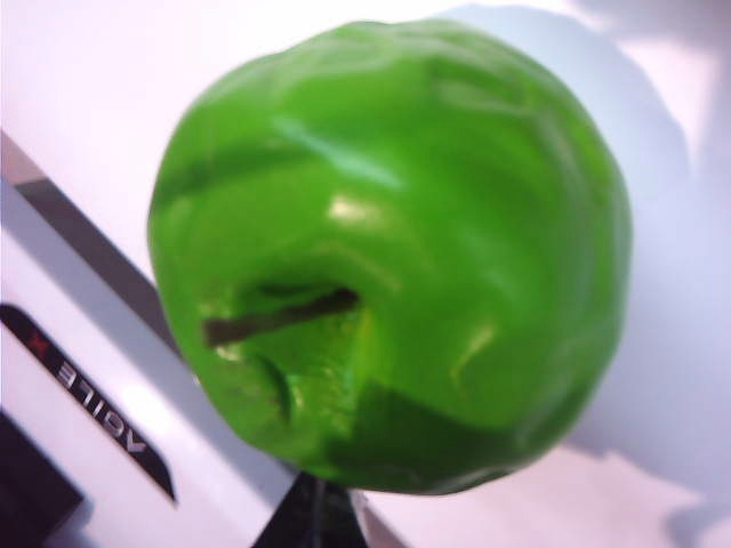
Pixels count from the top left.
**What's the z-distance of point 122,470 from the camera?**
The camera is 0.290 meters from point 122,470.

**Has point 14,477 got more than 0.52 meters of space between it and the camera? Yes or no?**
No.

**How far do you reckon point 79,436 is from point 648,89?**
I get 0.319 meters.

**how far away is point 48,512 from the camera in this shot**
About 0.319 meters from the camera.

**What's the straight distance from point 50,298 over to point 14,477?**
Just about 0.137 meters.

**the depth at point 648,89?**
That's 0.102 meters.

